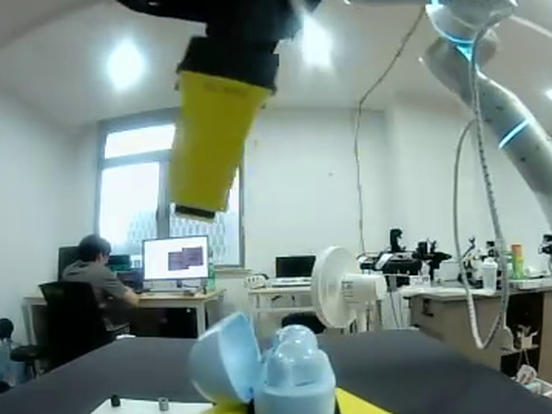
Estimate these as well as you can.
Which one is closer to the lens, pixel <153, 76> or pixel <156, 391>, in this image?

pixel <156, 391>

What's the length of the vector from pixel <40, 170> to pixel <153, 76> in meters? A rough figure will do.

1.3

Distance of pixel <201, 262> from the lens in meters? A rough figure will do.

2.4

